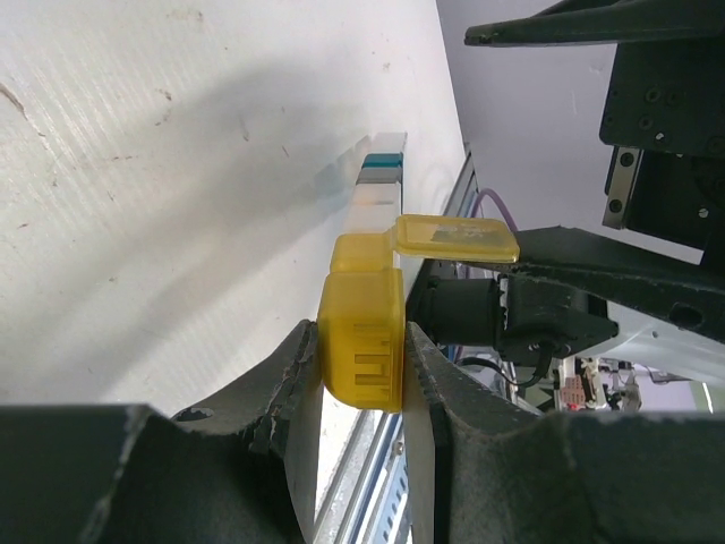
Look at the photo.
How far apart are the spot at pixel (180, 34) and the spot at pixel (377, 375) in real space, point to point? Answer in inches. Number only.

6

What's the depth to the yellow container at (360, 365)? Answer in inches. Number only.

5

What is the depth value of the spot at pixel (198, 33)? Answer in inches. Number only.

7

